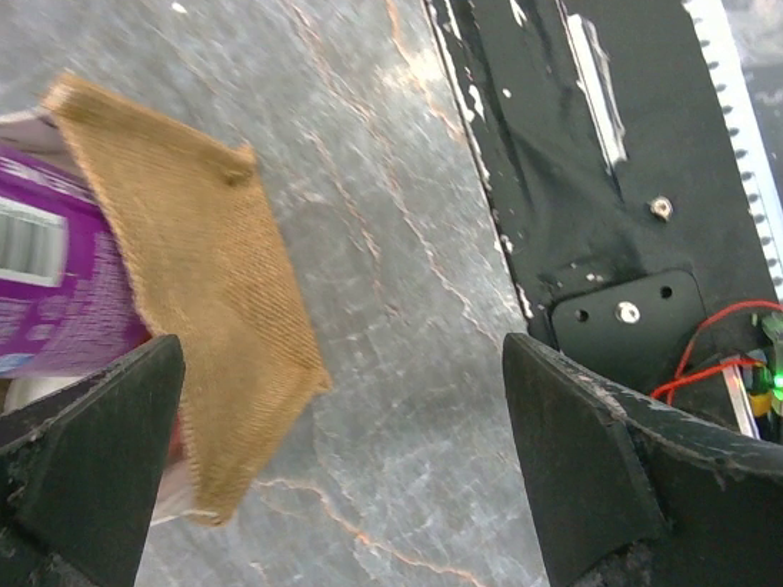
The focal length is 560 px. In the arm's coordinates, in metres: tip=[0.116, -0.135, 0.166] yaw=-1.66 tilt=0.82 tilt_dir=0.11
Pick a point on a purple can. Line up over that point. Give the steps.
Purple can: at (27, 293)
Where the gripper would land: (402, 287)
Error right in the picture ≈ -0.075 m
Error up in the picture ≈ 0.016 m
Picture right, in the arm's axes = (cos(yaw), sin(yaw)) = (cos(-1.66), sin(-1.66)) = (-0.089, -0.996)
Picture up, in the arm's axes = (-sin(yaw), cos(yaw)) = (0.996, -0.089)
Move = error right * picture right + error up * picture up = -0.075 * (-0.089, -0.996) + 0.016 * (0.996, -0.089) = (0.023, 0.073) m
Target = tip + move = (0.116, -0.135) + (0.023, 0.073) = (0.139, -0.062) m
Length of the move = sqrt(0.023^2 + 0.073^2) = 0.077 m
Lined up before the move (within 0.02 m)? 0.077 >= 0.02, so no
